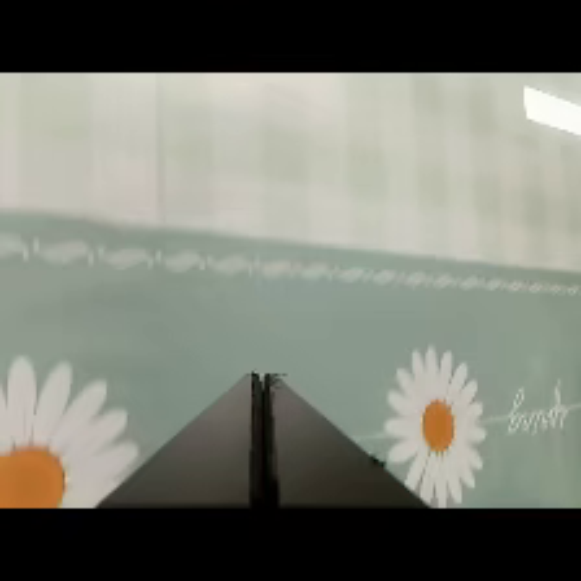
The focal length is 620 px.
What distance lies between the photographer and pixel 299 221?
1.410 ft

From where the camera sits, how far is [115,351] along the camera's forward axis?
0.34 meters

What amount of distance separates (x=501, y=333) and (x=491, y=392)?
5.6 cm

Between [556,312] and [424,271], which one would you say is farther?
[556,312]

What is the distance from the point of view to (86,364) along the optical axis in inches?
13.04

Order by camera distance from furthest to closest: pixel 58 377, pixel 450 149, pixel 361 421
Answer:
pixel 450 149, pixel 361 421, pixel 58 377

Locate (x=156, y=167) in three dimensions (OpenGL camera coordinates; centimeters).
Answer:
(-6.7, 7.9, -36.8)

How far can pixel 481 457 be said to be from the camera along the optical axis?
1.689 ft

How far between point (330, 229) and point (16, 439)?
0.25 metres

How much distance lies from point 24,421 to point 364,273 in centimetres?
25.7

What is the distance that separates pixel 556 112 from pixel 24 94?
551mm

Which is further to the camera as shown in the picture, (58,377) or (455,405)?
(455,405)

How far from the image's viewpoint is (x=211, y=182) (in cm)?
39.0

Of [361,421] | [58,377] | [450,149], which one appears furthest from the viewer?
[450,149]

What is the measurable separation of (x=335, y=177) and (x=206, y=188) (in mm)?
112

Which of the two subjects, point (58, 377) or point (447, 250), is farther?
point (447, 250)

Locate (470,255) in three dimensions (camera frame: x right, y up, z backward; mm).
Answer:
(173, 39, -539)

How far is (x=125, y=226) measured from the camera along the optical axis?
0.35 metres

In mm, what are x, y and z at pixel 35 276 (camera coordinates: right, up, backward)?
(-121, 12, -320)

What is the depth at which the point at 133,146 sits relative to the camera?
360 millimetres

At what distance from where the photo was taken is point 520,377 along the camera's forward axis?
561 mm

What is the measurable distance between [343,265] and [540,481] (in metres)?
0.29

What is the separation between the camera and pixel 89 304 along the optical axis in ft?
1.10
